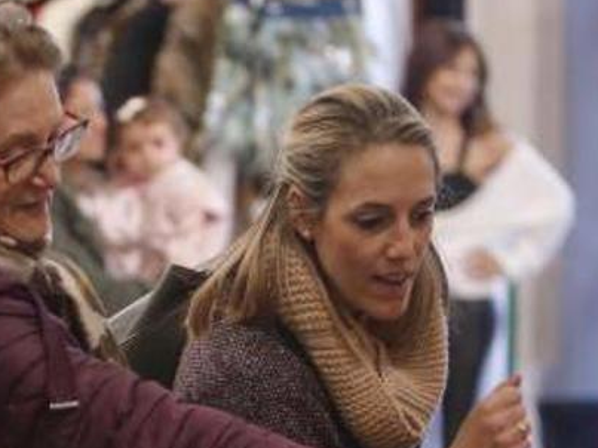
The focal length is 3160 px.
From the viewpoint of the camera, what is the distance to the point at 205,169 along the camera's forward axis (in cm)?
947

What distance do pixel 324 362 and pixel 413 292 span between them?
0.20 metres

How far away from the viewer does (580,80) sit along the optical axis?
38.3ft

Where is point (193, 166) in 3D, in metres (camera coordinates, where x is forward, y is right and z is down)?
(9.08, -0.30, -0.16)

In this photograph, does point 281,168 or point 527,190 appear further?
point 527,190

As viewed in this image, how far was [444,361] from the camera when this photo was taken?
366 cm

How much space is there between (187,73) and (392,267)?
19.5ft

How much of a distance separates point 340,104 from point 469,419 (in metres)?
0.52

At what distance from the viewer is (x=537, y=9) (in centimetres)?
1115

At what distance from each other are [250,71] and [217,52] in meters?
0.12

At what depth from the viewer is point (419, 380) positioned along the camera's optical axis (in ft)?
11.9

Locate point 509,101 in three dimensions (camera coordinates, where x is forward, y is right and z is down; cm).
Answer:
(1084, 72, -42)

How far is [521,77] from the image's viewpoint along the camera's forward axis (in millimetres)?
10894

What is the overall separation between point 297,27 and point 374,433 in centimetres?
618

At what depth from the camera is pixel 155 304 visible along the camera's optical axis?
3881 mm

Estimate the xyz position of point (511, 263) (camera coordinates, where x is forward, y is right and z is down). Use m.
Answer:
(9.43, 0.63, 0.12)

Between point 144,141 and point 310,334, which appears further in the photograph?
point 144,141

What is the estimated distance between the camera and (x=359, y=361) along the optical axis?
3538 millimetres

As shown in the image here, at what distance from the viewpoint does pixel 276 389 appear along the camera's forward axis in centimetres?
350

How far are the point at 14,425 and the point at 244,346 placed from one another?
32cm
